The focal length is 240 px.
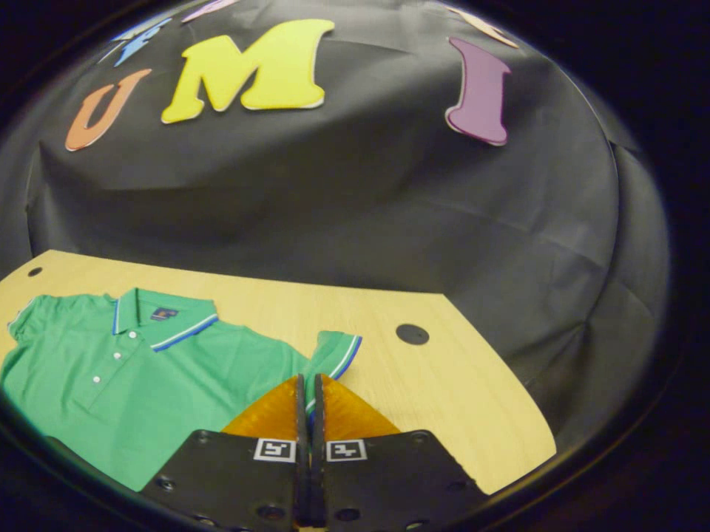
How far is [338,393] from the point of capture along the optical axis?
116 mm

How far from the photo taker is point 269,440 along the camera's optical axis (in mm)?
61

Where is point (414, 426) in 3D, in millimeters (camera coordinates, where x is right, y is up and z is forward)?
(74, -192, 192)

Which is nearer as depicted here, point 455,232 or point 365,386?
point 365,386

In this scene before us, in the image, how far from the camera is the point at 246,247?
423mm

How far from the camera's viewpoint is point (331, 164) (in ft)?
1.181

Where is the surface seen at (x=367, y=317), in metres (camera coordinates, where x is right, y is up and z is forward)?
(0.021, -0.093, 0.372)

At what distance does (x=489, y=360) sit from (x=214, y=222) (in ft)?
1.860

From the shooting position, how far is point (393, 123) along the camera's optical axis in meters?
0.324

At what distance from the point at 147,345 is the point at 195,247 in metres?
0.287

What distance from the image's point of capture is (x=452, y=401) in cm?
23.0

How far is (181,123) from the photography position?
281 millimetres

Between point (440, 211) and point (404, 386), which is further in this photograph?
point (440, 211)

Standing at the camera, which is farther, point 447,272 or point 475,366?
point 447,272

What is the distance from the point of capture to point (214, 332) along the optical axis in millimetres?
252

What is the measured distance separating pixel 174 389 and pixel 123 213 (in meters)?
0.487

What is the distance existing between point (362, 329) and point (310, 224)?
8.86 inches
